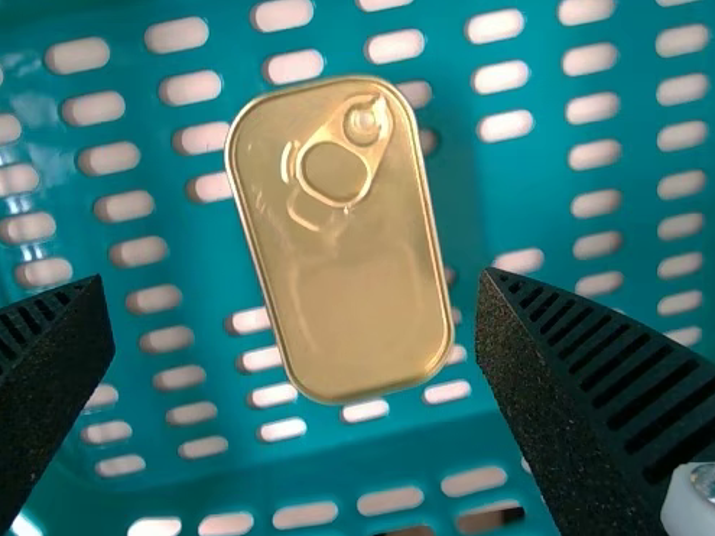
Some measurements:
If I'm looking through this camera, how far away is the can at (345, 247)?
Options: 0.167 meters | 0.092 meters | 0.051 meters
0.167 meters
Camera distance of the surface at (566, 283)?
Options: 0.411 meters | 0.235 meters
0.235 meters
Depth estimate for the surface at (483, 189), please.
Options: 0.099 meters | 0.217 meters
0.217 meters
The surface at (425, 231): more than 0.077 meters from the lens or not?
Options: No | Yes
Yes
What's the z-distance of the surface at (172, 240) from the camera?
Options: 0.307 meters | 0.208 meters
0.208 meters
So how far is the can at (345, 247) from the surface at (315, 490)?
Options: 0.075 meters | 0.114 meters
0.114 meters
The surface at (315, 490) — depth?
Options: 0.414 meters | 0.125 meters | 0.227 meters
0.227 meters
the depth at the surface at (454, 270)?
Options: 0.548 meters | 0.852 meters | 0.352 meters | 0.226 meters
0.226 meters
